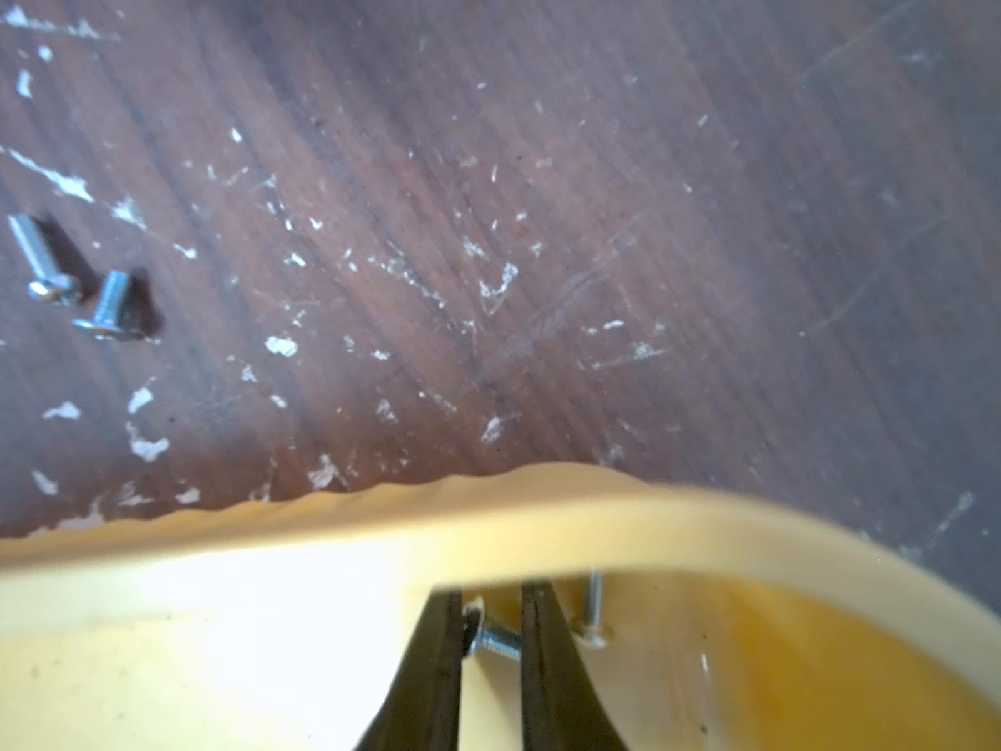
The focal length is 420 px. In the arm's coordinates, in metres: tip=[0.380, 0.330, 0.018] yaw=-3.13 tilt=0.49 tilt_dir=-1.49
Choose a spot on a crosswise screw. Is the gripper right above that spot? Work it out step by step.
Crosswise screw: pixel (493, 639)
Going straight down, the gripper lands at: (484, 598)
Error right in the picture ≈ 0.002 m
Error up in the picture ≈ -0.007 m
Picture right, in the arm's axes = (cos(yaw), sin(yaw)) = (cos(-3.13), sin(-3.13)) = (-1.000, -0.012)
Picture up, in the arm's axes = (-sin(yaw), cos(yaw)) = (0.012, -1.000)
Move = error right · picture right + error up · picture up = 0.002 · (-1.000, -0.012) + (-0.007) · (0.012, -1.000) = (-0.002, 0.007) m
New position = tip + move = (0.380, 0.330) + (-0.002, 0.007) = (0.378, 0.337) m
Distance to move = √((-0.002)² + 0.007²) = 0.007 m
Lined up (within 0.02 m)? 0.007 < 0.02, so yes
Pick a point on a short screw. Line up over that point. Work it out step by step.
Short screw: pixel (110, 311)
Going straight down, the gripper lands at: (484, 598)
Error right in the picture ≈ -0.087 m
Error up in the picture ≈ 0.062 m
Picture right, in the arm's axes = (cos(yaw), sin(yaw)) = (cos(-3.13), sin(-3.13)) = (-1.000, -0.012)
Picture up, in the arm's axes = (-sin(yaw), cos(yaw)) = (0.012, -1.000)
Move = error right · picture right + error up · picture up = -0.087 · (-1.000, -0.012) + 0.062 · (0.012, -1.000) = (0.088, -0.061) m
New position = tip + move = (0.380, 0.330) + (0.088, -0.061) = (0.468, 0.269) m
Distance to move = √(0.088² + (-0.061)²) = 0.107 m
Lined up before moving (within 0.02 m)? 0.107 ≥ 0.02, so no
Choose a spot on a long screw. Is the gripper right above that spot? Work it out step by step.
Long screw: pixel (40, 258)
Going straight down, the gripper lands at: (484, 598)
Error right in the picture ≈ -0.107 m
Error up in the picture ≈ 0.074 m
Picture right, in the arm's axes = (cos(yaw), sin(yaw)) = (cos(-3.13), sin(-3.13)) = (-1.000, -0.012)
Picture up, in the arm's axes = (-sin(yaw), cos(yaw)) = (0.012, -1.000)
Move = error right · picture right + error up · picture up = -0.107 · (-1.000, -0.012) + 0.074 · (0.012, -1.000) = (0.108, -0.073) m
New position = tip + move = (0.380, 0.330) + (0.108, -0.073) = (0.488, 0.257) m
Distance to move = √(0.108² + (-0.073)²) = 0.130 m
Lined up (within 0.02 m)? 0.130 ≥ 0.02, so no
